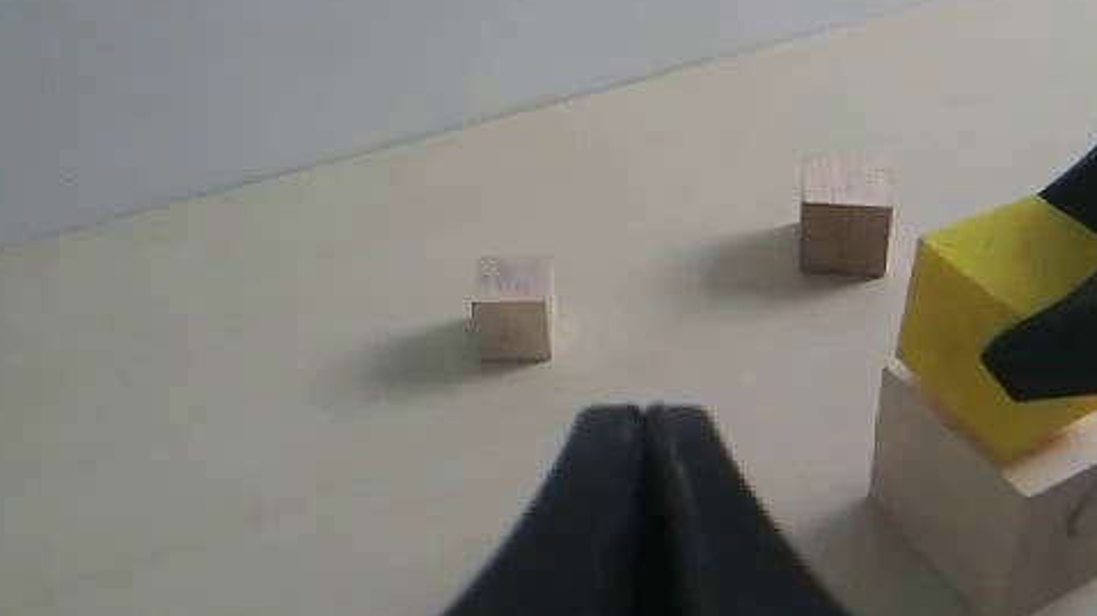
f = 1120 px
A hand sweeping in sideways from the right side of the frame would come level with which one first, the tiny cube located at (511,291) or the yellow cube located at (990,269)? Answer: the yellow cube
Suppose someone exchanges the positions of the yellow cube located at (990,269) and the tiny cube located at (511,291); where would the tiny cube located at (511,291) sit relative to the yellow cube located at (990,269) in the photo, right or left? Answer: right
